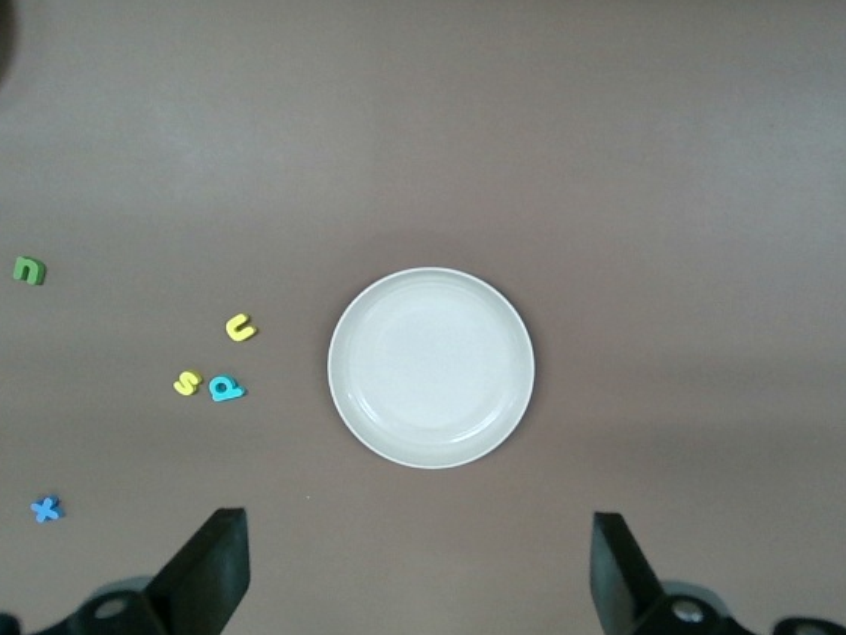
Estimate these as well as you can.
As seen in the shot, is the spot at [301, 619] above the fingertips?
no

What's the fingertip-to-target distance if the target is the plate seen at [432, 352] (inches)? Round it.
16 inches

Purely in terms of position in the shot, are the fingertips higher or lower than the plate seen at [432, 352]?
lower

